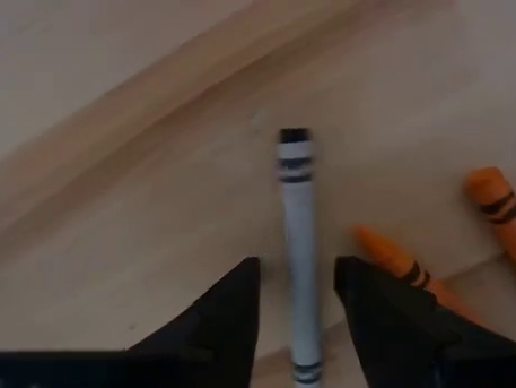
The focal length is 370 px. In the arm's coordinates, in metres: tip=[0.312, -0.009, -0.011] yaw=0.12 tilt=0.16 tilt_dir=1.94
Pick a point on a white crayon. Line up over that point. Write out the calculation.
White crayon: at (297, 231)
Where the gripper would land: (306, 270)
Offset right in the image ≈ -0.002 m
Offset up in the image ≈ 0.014 m
Image right, in the arm's axes = (cos(yaw), sin(yaw)) = (cos(0.12), sin(0.12)) = (0.993, 0.120)
Image up, in the arm's axes = (-sin(yaw), cos(yaw)) = (-0.120, 0.993)
Move = offset right · image right + offset up · image up = -0.002 · (0.993, 0.120) + 0.014 · (-0.120, 0.993) = (-0.004, 0.014) m
New position = tip + move = (0.312, -0.009) + (-0.004, 0.014) = (0.308, 0.005) m
Length of the move = √((-0.004)² + 0.014²) = 0.015 m
Already lined up (within 0.02 m)? 0.015 < 0.02, so yes
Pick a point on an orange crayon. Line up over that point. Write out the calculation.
Orange crayon: at (395, 263)
Where the gripper would land: (306, 270)
Offset right in the image ≈ 0.023 m
Offset up in the image ≈ 0.007 m
Image right, in the arm's axes = (cos(yaw), sin(yaw)) = (cos(0.12), sin(0.12)) = (0.993, 0.120)
Image up, in the arm's axes = (-sin(yaw), cos(yaw)) = (-0.120, 0.993)
Move = offset right · image right + offset up · image up = 0.023 · (0.993, 0.120) + 0.007 · (-0.120, 0.993) = (0.022, 0.010) m
New position = tip + move = (0.312, -0.009) + (0.022, 0.010) = (0.334, 0.001) m
Length of the move = √(0.022² + 0.010²) = 0.024 m
Already lined up (within 0.02 m)? 0.024 ≥ 0.02, so no
